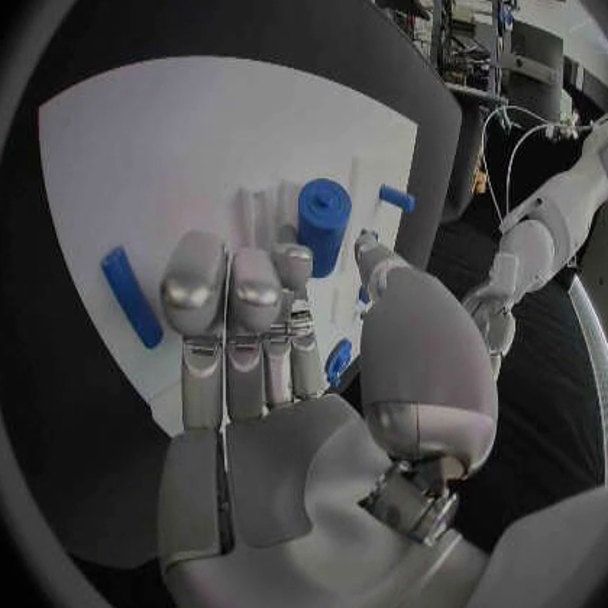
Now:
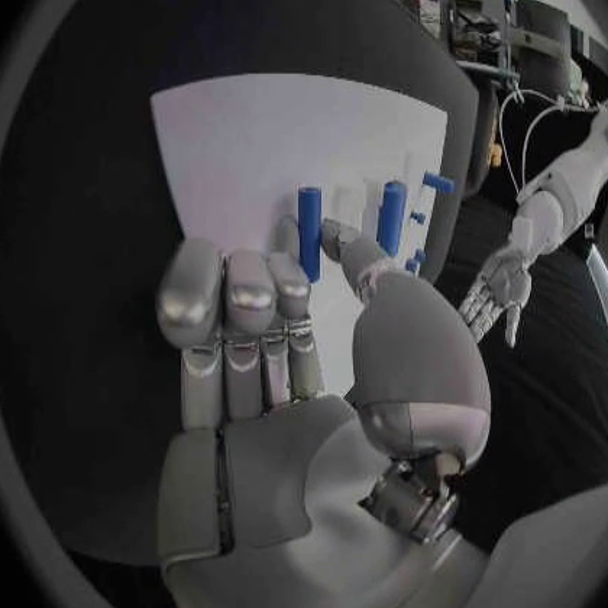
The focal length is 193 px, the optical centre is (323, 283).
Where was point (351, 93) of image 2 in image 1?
[250, 78]
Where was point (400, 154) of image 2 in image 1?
[340, 159]
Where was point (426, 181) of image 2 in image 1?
[384, 196]
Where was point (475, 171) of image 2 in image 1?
[457, 195]
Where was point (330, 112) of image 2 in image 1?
[214, 103]
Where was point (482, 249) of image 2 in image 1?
[462, 276]
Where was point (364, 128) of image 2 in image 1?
[273, 122]
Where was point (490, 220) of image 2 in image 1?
[471, 247]
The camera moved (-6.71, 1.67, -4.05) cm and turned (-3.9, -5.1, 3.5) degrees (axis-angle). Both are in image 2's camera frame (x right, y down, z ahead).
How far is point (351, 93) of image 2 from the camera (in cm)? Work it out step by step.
Match in image 1: (250, 78)
Lens distortion: too large to triangulate
Depth ≈ 12.8 cm
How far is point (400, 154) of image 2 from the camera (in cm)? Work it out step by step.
Match in image 1: (340, 159)
Lens distortion: too large to triangulate
Depth ≈ 20.3 cm
